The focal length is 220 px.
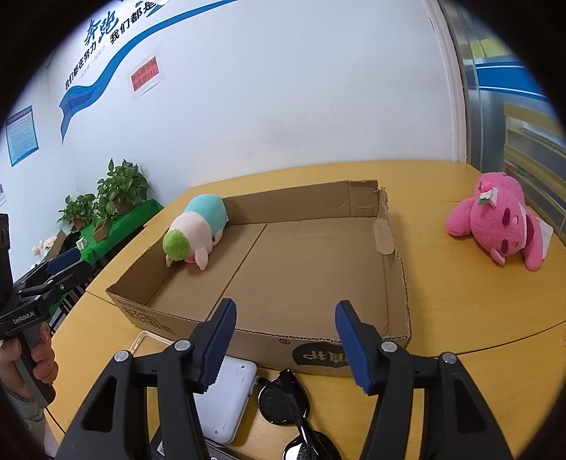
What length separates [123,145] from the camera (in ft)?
3.342

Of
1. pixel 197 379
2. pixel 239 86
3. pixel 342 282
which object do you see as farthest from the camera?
pixel 239 86

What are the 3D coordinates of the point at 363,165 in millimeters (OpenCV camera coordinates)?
(305, -300, 752)

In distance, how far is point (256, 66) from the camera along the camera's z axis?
659 mm

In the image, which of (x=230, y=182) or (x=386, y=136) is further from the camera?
(x=230, y=182)

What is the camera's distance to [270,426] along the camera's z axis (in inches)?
6.65

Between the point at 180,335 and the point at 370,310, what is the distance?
253mm

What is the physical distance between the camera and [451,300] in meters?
0.233

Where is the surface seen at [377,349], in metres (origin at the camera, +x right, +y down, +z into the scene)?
(0.037, 0.041, 0.072)

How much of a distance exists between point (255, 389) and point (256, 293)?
0.503 feet

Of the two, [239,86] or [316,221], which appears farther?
[239,86]

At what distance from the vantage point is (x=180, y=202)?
2.943 ft

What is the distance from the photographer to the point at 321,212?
46.7cm

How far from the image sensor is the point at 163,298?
36.7 centimetres

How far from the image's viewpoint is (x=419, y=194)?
48.8 centimetres

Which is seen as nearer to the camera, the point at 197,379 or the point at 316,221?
the point at 197,379

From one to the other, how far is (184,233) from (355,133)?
2.418 ft

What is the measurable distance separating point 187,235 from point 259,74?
0.740 meters

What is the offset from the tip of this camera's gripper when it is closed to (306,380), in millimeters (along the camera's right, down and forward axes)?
(24, 116, 79)

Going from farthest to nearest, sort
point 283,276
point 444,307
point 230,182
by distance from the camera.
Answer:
1. point 230,182
2. point 283,276
3. point 444,307

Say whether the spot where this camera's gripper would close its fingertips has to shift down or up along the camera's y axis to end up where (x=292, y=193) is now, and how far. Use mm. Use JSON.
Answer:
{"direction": "up", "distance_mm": 148}

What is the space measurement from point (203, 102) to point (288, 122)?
1.383ft

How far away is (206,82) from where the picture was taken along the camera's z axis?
2.402 ft

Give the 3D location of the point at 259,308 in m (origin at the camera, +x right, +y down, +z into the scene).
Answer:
(-0.036, 0.094, 0.308)

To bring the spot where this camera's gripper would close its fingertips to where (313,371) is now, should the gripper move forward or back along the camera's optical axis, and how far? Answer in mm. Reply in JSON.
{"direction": "forward", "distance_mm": 75}

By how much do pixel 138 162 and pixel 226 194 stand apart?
2.652 feet

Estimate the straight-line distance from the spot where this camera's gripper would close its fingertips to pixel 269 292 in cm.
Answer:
20.6
